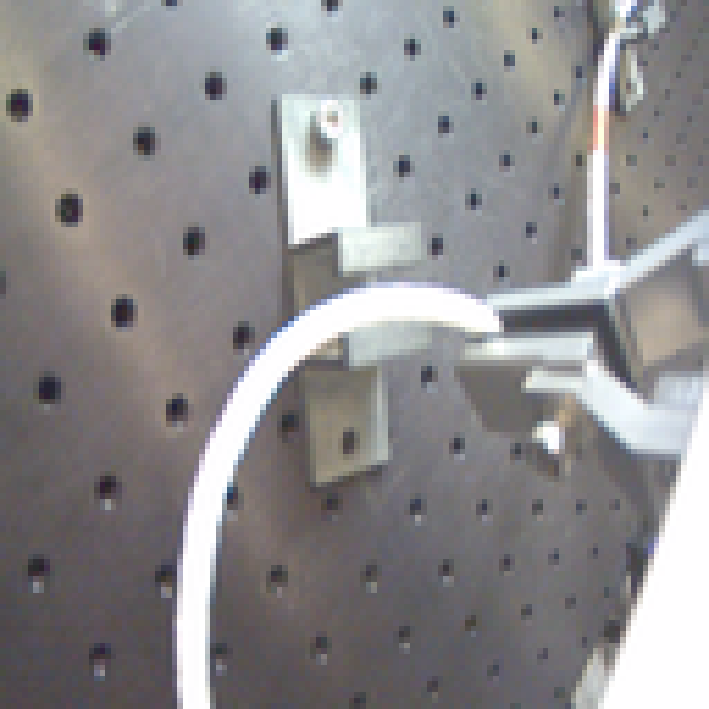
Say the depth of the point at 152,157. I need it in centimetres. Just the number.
13.7
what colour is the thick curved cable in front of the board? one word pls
White
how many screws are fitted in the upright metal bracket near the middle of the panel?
One screw is fitted, near the top of the bracket.
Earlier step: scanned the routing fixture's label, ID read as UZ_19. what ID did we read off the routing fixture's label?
The label ID was UZ_19.
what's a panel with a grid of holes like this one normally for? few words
Bolting down parts and fixtures
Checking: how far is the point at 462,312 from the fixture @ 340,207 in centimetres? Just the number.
5.7
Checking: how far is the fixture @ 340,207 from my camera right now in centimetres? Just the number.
16.7
